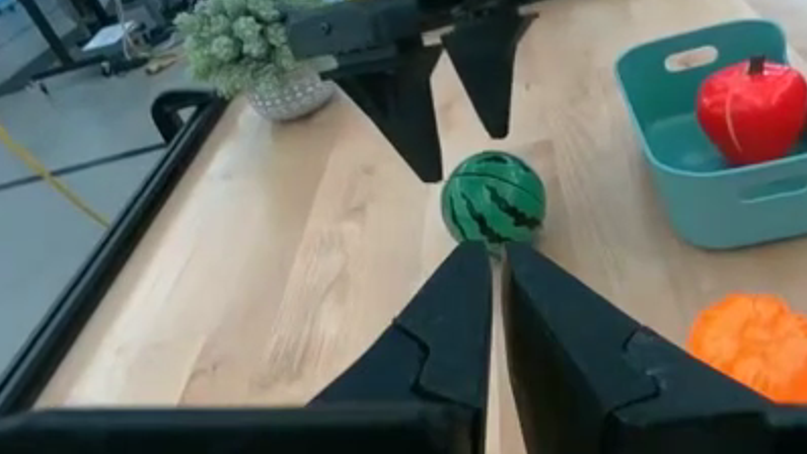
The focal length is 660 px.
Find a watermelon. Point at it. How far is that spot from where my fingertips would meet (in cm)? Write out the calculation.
Where the fingertips would meet: at (500, 276), depth ≈ 11.0 cm
Watermelon: at (493, 197), depth ≈ 35.8 cm
Forward = object depth - fingertip depth = 35.8 - 11.0 = 24.8 cm
Right of the fingertips ≈ 2.0 cm
Down from the fingertips ≈ 0.0 cm
Straight-line distance = sqrt(forward^2 + right^2 + down^2) = sqrt(24.8^2 + 2.0^2 + 0.0^2) = 24.9 cm
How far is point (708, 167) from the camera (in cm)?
39.8
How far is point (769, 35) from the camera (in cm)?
41.0
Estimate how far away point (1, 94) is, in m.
4.612
